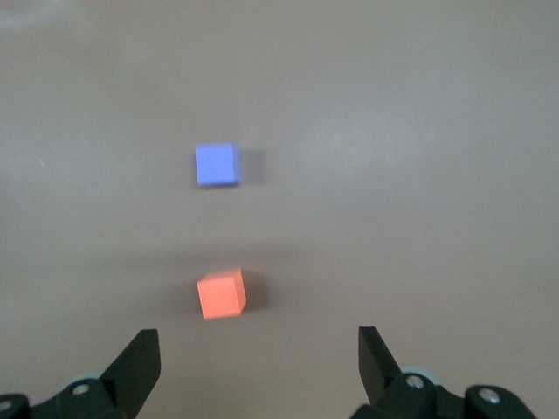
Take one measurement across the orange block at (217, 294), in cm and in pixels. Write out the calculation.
Real size ≈ 7.4 cm
Opposite edges: (200, 298), (244, 290)
Size in pixels = √((244 − 200)² + (298 − 290)²) = 45 px
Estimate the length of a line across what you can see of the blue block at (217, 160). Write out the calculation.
Real size ≈ 6.6 cm
Opposite edges: (217, 143), (219, 185)
Size in pixels = √((219 − 217)² + (185 − 143)²) = 42 px
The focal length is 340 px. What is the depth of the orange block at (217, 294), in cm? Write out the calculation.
Depth = focal length × real size ÷ size in pixels = 340 × 7.4 ÷ 45 = 55.9 cm
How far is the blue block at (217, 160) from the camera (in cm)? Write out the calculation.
Depth = focal length × real size ÷ size in pixels = 340 × 6.6 ÷ 42 = 53.4 cm
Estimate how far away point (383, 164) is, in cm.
57.4
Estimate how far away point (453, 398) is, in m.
0.103
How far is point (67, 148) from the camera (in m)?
0.613
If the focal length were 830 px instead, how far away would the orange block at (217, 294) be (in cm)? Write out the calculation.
Depth = focal length × real size ÷ size in pixels = 830 × 7.4 ÷ 45 = 136.5 cm
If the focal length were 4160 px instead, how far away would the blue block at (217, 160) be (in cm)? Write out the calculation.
Depth = focal length × real size ÷ size in pixels = 4160 × 6.6 ÷ 42 = 653.7 cm
